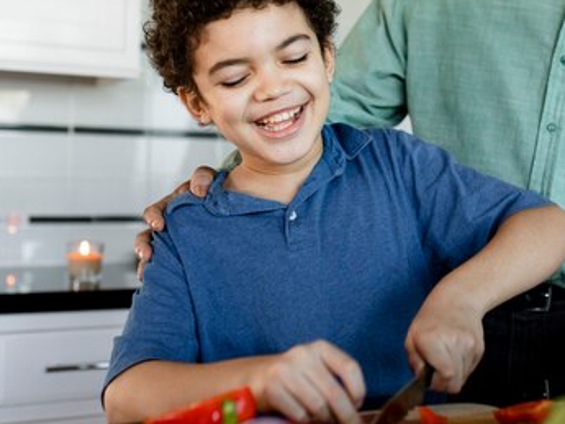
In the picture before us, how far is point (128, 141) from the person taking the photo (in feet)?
8.76

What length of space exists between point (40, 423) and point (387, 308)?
1.27 m

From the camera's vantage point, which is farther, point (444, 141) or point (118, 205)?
point (118, 205)

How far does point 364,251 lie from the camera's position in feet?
3.64

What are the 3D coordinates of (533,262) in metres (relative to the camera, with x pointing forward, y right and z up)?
(1.02, 0.26, -0.05)

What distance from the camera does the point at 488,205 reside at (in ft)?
3.64

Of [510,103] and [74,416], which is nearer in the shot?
[510,103]

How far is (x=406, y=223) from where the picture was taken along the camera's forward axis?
114 cm

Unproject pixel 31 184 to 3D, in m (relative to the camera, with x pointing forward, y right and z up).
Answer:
(2.59, -0.64, 0.07)

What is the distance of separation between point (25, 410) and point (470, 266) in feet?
4.60

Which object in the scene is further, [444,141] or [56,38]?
[56,38]

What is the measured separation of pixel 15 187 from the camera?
258cm

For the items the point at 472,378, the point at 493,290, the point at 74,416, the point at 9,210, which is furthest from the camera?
the point at 9,210

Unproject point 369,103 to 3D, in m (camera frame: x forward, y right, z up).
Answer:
(1.48, 0.13, 0.16)

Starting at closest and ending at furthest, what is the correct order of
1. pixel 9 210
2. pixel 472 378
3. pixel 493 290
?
pixel 493 290 → pixel 472 378 → pixel 9 210

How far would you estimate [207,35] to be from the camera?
1051mm

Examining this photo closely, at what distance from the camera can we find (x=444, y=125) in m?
1.44

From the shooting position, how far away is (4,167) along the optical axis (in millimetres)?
2563

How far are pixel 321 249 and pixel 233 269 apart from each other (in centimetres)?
10

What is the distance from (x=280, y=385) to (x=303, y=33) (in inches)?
16.7

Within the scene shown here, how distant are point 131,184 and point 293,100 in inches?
65.8

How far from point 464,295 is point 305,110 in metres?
0.28

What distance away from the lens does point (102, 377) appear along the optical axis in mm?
2165
